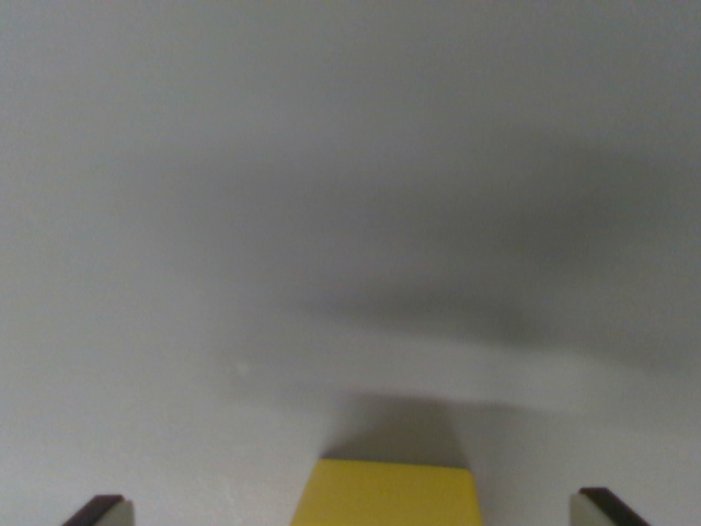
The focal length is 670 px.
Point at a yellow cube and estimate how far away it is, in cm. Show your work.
Pixel: (346, 492)
Opposite edges: (303, 492), (475, 492)
Size in pixels = 475 − 303 = 172 px
Actual size ≈ 4.4 cm
Distance from the camera = focal length × actual size / size in pixels = 670 × 4.4 / 172 = 17.1 cm
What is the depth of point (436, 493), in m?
0.171
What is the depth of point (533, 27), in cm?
18.1
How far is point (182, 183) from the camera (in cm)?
19.3
